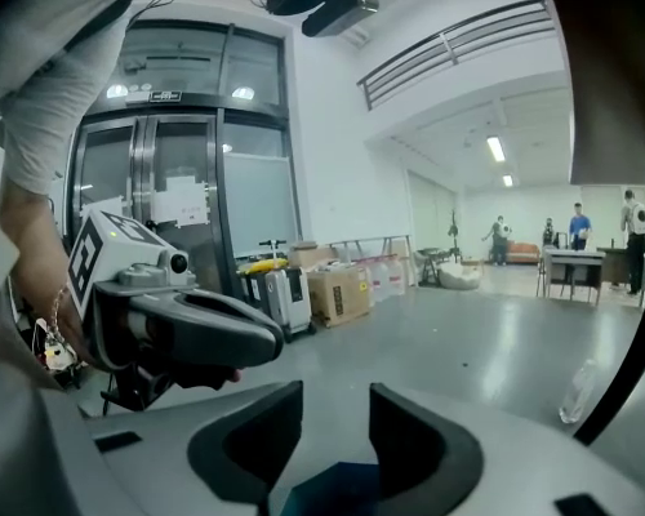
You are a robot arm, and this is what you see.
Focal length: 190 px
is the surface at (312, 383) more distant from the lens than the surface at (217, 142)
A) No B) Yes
A) No
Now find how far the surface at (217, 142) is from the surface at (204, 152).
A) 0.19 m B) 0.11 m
A) 0.19 m
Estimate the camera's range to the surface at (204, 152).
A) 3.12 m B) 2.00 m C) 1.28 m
B) 2.00 m
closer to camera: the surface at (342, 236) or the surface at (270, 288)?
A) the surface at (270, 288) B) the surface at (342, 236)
A) the surface at (270, 288)
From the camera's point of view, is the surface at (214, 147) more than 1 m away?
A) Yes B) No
A) Yes
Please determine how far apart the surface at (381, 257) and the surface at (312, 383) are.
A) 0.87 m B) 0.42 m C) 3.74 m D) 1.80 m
D) 1.80 m
